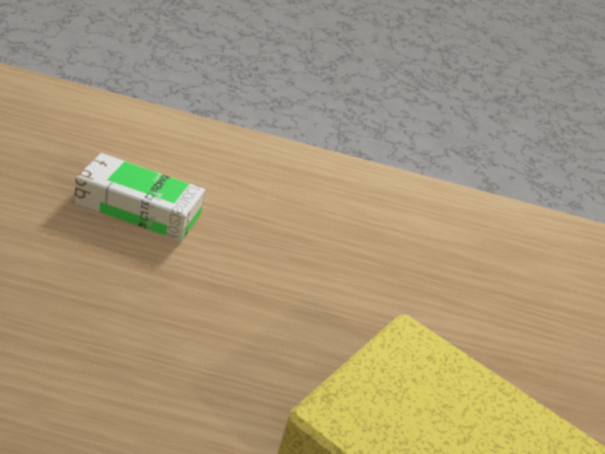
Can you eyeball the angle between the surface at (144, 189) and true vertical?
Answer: Roughly 90°
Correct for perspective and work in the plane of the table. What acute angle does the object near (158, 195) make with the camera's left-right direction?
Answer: Roughly 16°
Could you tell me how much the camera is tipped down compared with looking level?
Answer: Roughly 37°
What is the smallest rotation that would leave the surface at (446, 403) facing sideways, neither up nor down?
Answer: Roughly 90°
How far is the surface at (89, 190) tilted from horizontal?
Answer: Roughly 90°
